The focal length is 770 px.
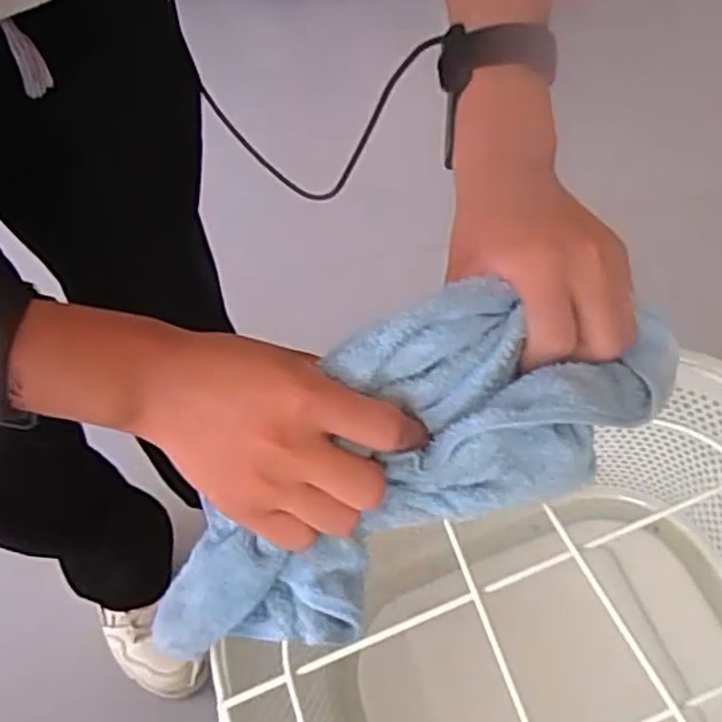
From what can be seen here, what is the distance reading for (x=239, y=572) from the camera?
342 mm

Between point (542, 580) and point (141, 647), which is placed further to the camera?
point (141, 647)

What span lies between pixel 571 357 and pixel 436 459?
77mm

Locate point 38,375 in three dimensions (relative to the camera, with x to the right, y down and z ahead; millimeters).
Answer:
(-141, 6, 334)

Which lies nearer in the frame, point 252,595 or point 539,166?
point 252,595

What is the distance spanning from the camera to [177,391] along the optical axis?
342 mm

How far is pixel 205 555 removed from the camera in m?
0.351

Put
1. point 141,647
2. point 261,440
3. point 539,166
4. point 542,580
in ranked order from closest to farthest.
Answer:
1. point 261,440
2. point 539,166
3. point 542,580
4. point 141,647

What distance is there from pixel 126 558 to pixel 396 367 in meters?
0.729

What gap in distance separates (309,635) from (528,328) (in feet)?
0.559

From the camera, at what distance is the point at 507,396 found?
0.341 meters

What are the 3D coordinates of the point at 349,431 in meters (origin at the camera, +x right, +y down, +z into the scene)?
(-0.005, 0.030, 0.327)

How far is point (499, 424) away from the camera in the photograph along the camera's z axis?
32.4cm

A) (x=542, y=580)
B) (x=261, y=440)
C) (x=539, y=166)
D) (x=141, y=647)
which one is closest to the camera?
(x=261, y=440)

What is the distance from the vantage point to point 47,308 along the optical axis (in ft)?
1.112

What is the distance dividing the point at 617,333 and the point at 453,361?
0.262ft

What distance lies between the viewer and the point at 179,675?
3.014ft

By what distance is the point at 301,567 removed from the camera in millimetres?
346

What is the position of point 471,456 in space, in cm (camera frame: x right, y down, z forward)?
(4.8, 4.2, 33.6)

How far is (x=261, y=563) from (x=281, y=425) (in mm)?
68

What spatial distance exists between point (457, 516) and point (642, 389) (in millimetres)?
103

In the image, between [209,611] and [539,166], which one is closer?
[209,611]

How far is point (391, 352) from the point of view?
0.335 m
